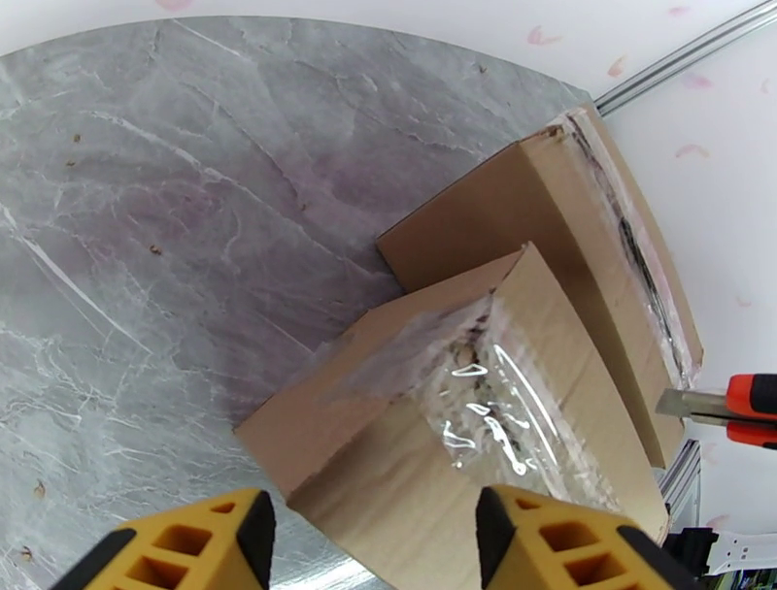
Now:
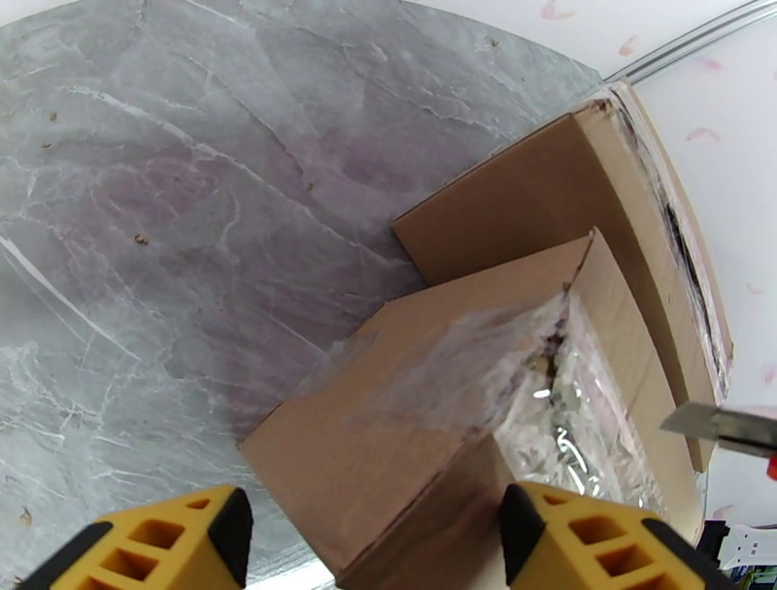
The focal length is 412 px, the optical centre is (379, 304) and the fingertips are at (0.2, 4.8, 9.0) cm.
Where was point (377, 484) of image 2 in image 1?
[327, 437]
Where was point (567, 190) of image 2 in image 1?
[517, 208]
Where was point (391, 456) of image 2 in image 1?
[342, 418]
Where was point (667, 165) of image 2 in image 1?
[626, 182]
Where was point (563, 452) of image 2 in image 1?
[491, 428]
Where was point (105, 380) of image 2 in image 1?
[120, 369]
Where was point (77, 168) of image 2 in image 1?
[99, 185]
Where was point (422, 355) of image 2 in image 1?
[381, 347]
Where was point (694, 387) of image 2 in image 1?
[649, 386]
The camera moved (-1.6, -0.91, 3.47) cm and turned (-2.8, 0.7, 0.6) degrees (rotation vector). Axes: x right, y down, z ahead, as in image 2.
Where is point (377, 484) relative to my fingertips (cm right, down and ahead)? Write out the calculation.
Same point in image 1: (327, 437)
Lens distortion: too large to triangulate
Depth ~ 9.2 cm
Right of the camera ~ 0.0 cm
Down from the camera ~ 4.3 cm
From the fingertips = (right, down, depth) - fingertips = (0.0, 4.3, 9.2) - (0.2, 4.8, 9.0) = (-0.2, -0.5, 0.2) cm
Between the fingers? yes
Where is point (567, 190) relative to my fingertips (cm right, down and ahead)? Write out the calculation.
Same point in image 1: (517, 208)
Lens distortion: too large to triangulate
Depth ~ 16.5 cm
Right of the camera ~ 8.5 cm
Down from the camera ~ -5.1 cm
From the fingertips = (right, down, depth) - fingertips = (8.5, -5.1, 16.5) - (0.2, 4.8, 9.0) = (8.3, -9.9, 7.5) cm
Between the fingers? no
